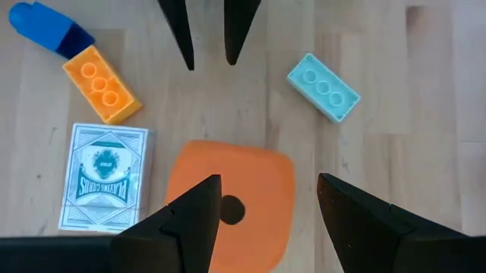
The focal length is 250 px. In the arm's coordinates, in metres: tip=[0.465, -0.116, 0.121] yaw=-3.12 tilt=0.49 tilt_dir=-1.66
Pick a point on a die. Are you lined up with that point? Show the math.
Die: pixel (231, 201)
Going straight down, the gripper lands at: (258, 179)
Offset right in the picture ≈ -0.015 m
Offset up in the picture ≈ -0.013 m
Picture right, in the arm's axes = (cos(yaw), sin(yaw)) = (cos(-3.12), sin(-3.12)) = (-1.000, -0.022)
Picture up, in the arm's axes = (-sin(yaw), cos(yaw)) = (0.022, -1.000)
Move = offset right × picture right + offset up × picture up = -0.015 × (-1.000, -0.022) + (-0.013) × (0.022, -1.000) = (0.015, 0.013) m
Target = tip + move = (0.465, -0.116) + (0.015, 0.013) = (0.480, -0.103) m
Distance to move = √(0.015² + 0.013²) = 0.01985 m
Lined up (within 0.02 m)? 0.01985 < 0.02, so yes
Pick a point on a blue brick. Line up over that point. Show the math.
Blue brick: pixel (49, 30)
Going straight down, the gripper lands at: (258, 179)
Offset right in the picture ≈ -0.169 m
Offset up in the picture ≈ 0.122 m
Picture right, in the arm's axes = (cos(yaw), sin(yaw)) = (cos(-3.12), sin(-3.12)) = (-1.000, -0.022)
Picture up, in the arm's axes = (-sin(yaw), cos(yaw)) = (0.022, -1.000)
Move = offset right × picture right + offset up × picture up = -0.169 × (-1.000, -0.022) + 0.122 × (0.022, -1.000) = (0.172, -0.118) m
Target = tip + move = (0.465, -0.116) + (0.172, -0.118) = (0.637, -0.234) m
Distance to move = √(0.172² + (-0.118)²) = 0.209 m
Already lined up (within 0.02 m)? 0.209 ≥ 0.02, so no
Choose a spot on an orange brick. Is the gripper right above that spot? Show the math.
Orange brick: pixel (102, 83)
Going straight down, the gripper lands at: (258, 179)
Offset right in the picture ≈ -0.130 m
Offset up in the picture ≈ 0.082 m
Picture right, in the arm's axes = (cos(yaw), sin(yaw)) = (cos(-3.12), sin(-3.12)) = (-1.000, -0.022)
Picture up, in the arm's axes = (-sin(yaw), cos(yaw)) = (0.022, -1.000)
Move = offset right × picture right + offset up × picture up = -0.130 × (-1.000, -0.022) + 0.082 × (0.022, -1.000) = (0.132, -0.079) m
Target = tip + move = (0.465, -0.116) + (0.132, -0.079) = (0.597, -0.195) m
Distance to move = √(0.132² + (-0.079)²) = 0.154 m
Lined up (within 0.02 m)? 0.154 ≥ 0.02, so no
